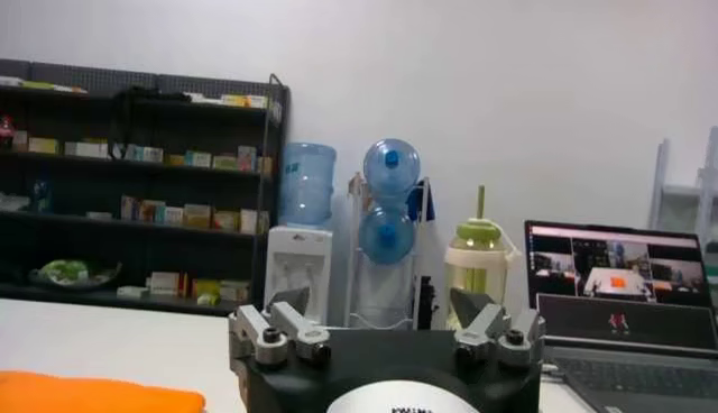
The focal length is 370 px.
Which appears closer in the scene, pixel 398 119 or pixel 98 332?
pixel 98 332

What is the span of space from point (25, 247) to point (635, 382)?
2.77 m

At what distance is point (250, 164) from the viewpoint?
196.3cm

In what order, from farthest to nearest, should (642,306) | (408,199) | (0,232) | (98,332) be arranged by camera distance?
(0,232), (408,199), (642,306), (98,332)

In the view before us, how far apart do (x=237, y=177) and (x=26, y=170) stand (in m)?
1.21

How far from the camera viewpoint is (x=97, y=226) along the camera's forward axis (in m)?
2.07

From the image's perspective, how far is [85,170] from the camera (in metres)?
2.09

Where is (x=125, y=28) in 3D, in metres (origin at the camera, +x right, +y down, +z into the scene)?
(-1.373, -1.033, 2.098)

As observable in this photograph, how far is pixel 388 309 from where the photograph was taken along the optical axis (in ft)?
6.93

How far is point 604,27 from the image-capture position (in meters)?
2.09

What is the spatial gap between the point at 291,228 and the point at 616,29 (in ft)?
7.03

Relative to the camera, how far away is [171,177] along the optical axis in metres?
2.10

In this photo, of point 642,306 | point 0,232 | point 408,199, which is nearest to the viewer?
point 642,306

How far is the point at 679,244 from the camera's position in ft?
2.44

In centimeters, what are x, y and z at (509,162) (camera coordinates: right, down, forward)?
(84.6, -26.4, 211.4)

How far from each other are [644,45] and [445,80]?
115.9cm

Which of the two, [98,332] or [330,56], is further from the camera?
[330,56]

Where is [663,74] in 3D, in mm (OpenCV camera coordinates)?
(1730, -767, 2097)

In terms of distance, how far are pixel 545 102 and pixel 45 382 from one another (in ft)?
7.69

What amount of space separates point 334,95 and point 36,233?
186.5 cm

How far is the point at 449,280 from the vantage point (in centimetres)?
63.4

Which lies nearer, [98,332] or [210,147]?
[98,332]

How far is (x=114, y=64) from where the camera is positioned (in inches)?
82.75
